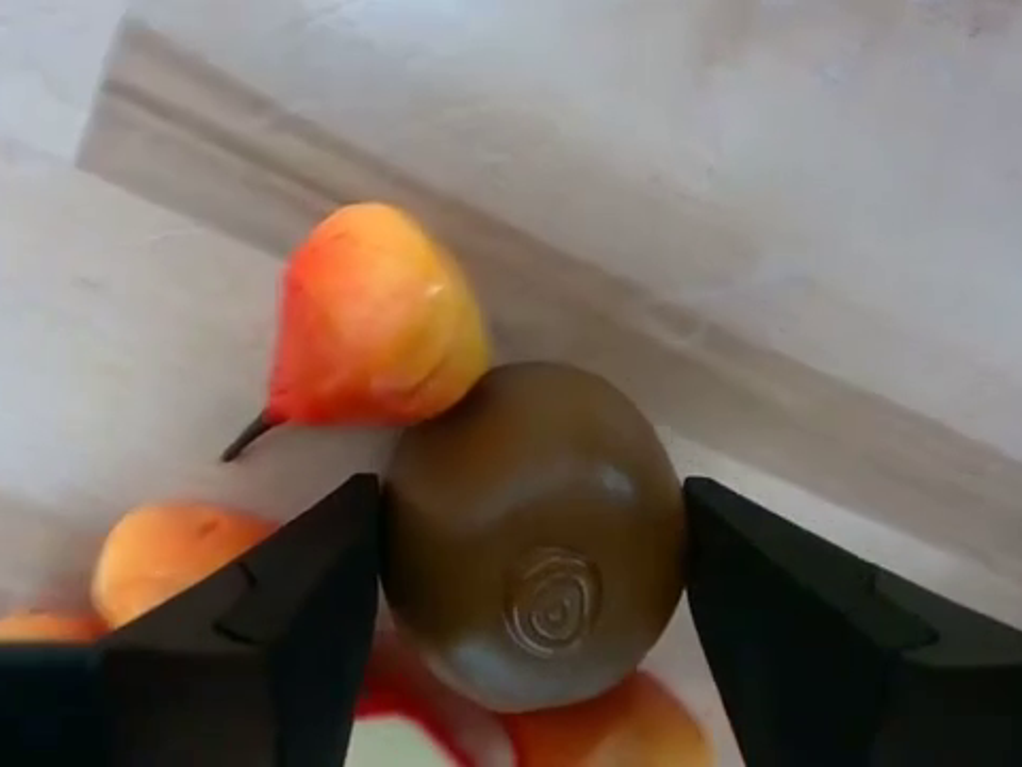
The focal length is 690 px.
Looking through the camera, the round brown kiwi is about 3.5 in away.
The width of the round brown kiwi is 1.6 in.
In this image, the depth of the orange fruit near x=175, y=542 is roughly 4.1 in.
